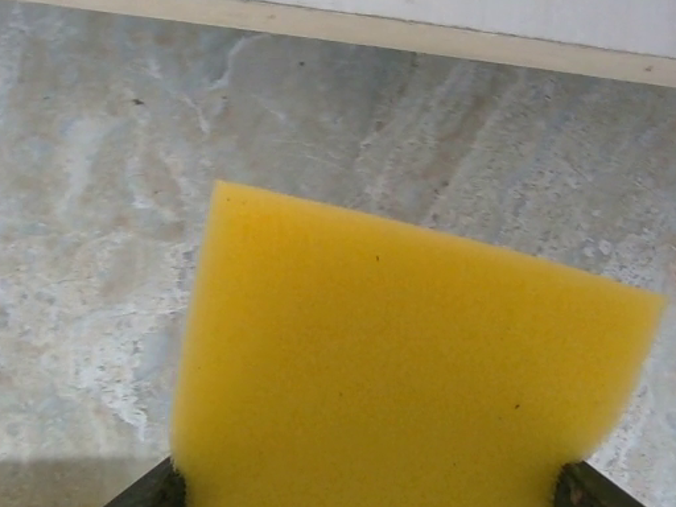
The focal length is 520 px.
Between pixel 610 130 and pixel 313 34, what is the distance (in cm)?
13.8

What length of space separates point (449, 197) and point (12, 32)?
19.6 centimetres

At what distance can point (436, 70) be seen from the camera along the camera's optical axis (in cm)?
22.5

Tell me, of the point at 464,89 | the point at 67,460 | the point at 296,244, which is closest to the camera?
the point at 296,244

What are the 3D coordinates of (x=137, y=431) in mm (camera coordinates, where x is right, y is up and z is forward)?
(-78, -70, 201)

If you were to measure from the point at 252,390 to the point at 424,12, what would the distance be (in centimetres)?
13.1

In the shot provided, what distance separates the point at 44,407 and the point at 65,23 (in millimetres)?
159

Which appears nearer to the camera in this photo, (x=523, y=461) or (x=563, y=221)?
(x=523, y=461)

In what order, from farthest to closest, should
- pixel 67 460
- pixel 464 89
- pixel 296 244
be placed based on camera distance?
pixel 464 89, pixel 67 460, pixel 296 244

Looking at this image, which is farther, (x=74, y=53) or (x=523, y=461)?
(x=74, y=53)

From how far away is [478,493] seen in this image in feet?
0.257

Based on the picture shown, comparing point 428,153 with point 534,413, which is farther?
point 428,153

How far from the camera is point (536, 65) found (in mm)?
170

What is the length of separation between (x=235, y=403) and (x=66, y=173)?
178 millimetres

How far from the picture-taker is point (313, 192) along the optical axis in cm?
21.7

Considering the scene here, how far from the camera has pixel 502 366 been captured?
0.255 ft

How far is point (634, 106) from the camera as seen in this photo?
0.224 meters

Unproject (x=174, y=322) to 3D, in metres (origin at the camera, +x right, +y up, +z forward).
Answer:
(-0.065, -0.028, 0.208)

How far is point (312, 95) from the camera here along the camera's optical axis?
0.732 feet

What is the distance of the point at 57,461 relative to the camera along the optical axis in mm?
199

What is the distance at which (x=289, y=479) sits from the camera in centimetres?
7.7

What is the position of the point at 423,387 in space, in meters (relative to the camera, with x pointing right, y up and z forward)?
(0.013, -0.020, 0.077)

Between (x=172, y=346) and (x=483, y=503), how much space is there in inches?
6.14
